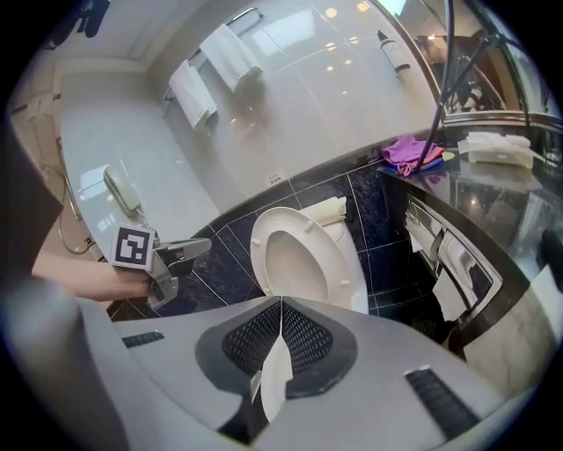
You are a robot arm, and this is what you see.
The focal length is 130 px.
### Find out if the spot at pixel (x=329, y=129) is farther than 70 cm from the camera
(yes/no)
No

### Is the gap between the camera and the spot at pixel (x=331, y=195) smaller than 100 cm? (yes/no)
Yes

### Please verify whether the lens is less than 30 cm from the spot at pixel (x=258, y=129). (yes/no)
No

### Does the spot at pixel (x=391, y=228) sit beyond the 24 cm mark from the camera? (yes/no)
Yes

